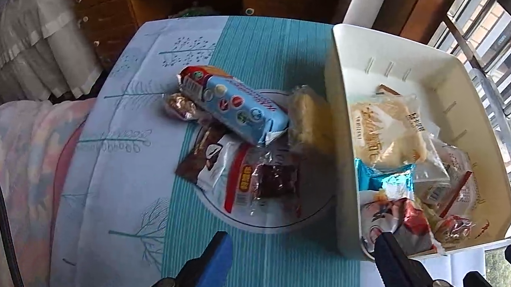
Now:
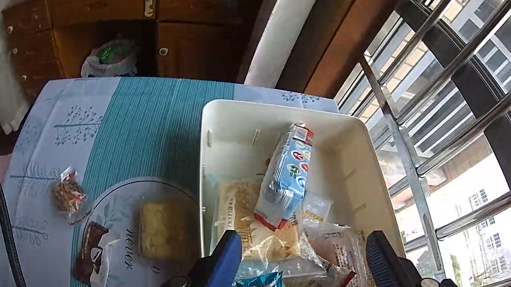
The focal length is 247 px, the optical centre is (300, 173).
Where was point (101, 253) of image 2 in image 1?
[220, 149]
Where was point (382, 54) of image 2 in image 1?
[463, 15]
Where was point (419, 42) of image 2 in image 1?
[494, 5]
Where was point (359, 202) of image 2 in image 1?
[460, 130]
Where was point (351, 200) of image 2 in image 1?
[452, 129]
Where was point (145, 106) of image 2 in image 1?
[260, 37]
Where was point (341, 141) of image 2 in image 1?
[442, 77]
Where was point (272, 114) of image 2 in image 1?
[387, 43]
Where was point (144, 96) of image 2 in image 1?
[257, 29]
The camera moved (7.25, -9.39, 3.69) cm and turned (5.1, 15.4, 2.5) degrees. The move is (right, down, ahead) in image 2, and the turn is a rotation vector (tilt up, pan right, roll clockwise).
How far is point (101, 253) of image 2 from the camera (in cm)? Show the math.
In image 1: (220, 149)
Lens distortion: too large to triangulate
Estimated depth ≈ 21.4 cm
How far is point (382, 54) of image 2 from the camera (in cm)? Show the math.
In image 1: (463, 15)
Lens distortion: too large to triangulate
Estimated depth ≈ 55.8 cm
